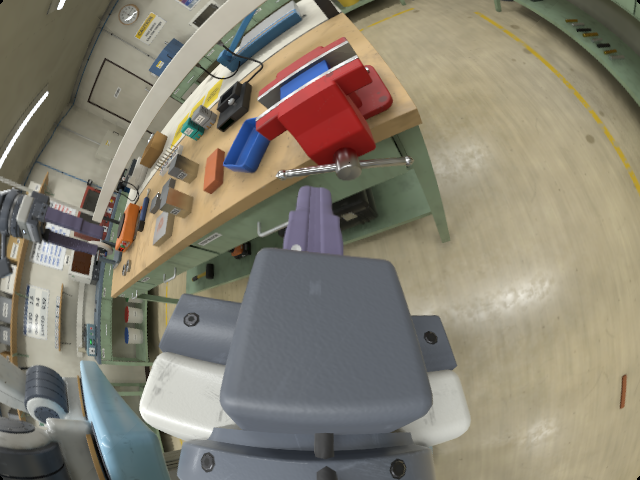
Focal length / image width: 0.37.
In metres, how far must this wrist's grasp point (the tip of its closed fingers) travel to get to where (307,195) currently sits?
0.020

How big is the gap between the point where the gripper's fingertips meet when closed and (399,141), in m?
0.292

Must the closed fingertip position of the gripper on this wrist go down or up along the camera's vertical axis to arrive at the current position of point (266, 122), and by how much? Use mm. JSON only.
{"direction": "up", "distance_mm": 105}

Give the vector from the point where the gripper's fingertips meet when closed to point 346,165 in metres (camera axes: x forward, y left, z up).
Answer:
(0.083, -0.033, 0.051)

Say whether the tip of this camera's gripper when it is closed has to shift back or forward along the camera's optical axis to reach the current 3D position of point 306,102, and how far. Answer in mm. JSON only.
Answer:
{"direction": "forward", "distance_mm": 53}

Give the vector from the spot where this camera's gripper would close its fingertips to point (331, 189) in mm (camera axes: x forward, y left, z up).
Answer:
(307, -27, 72)

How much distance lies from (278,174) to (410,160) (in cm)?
15.6

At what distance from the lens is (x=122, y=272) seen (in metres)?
0.950

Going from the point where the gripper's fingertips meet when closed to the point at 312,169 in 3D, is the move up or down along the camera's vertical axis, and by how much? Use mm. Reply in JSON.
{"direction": "up", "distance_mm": 50}

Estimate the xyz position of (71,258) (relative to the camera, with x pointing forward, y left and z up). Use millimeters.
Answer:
(1639, 2789, -208)

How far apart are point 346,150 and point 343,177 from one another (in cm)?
3.1

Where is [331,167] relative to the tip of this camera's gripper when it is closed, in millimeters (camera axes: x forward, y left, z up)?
(95, -17, 52)

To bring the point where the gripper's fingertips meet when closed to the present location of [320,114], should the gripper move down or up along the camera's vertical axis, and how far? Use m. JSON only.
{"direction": "up", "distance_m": 0.103}

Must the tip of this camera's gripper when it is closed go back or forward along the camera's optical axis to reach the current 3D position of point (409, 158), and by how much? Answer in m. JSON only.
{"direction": "forward", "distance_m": 0.093}

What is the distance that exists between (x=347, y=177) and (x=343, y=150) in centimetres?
3.2

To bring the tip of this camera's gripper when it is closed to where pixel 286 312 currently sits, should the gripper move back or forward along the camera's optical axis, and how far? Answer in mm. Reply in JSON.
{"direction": "back", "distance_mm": 129}

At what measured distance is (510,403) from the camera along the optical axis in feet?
1.957

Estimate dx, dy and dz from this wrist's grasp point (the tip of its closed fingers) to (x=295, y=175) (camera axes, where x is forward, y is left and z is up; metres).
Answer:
(0.097, 0.024, 0.043)

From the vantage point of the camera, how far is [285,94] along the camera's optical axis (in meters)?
0.252

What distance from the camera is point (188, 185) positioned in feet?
2.106
